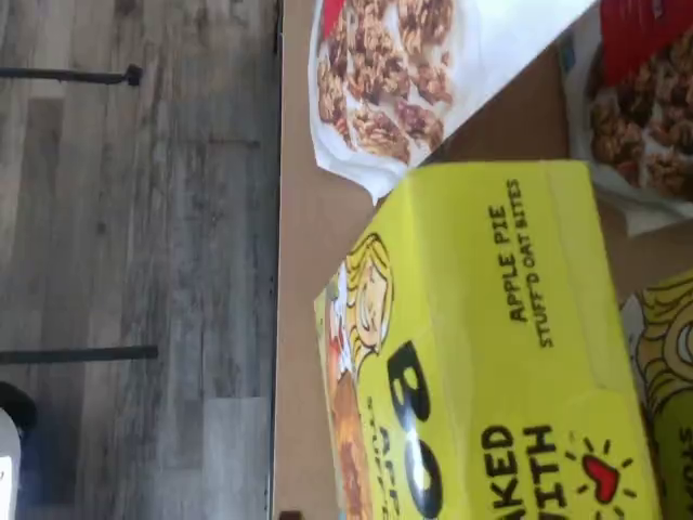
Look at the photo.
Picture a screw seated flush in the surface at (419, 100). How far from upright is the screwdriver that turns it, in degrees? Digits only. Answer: 89
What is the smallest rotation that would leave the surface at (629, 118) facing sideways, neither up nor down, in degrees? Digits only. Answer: 6
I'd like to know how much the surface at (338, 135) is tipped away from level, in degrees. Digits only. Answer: 81
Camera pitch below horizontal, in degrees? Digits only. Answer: 72
